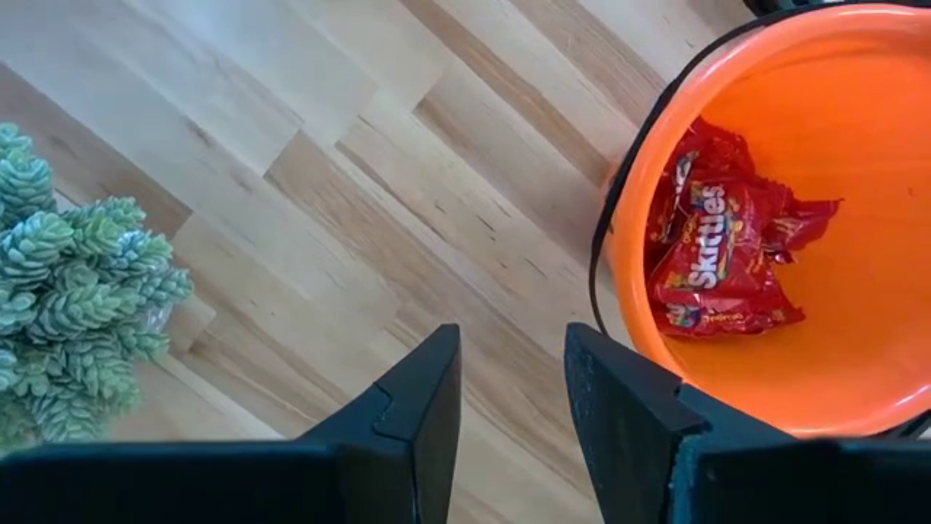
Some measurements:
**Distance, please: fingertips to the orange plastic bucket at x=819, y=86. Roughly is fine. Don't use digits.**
twenty centimetres

